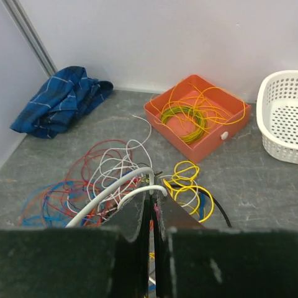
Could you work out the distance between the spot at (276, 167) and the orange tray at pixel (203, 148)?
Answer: 0.166 m
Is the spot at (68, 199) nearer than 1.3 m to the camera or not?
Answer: Yep
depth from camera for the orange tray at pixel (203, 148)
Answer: 0.538 m
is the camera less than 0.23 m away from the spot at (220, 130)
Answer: Nope
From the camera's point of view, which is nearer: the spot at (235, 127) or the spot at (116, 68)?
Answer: The spot at (235, 127)
